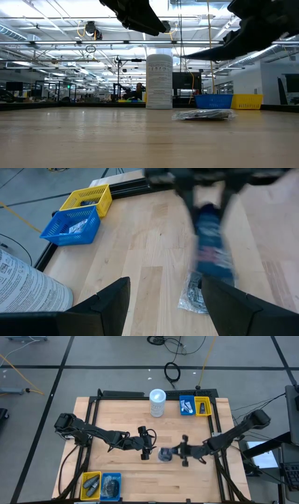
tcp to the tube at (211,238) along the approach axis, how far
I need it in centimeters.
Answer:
~8 cm
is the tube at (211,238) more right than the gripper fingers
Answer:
yes
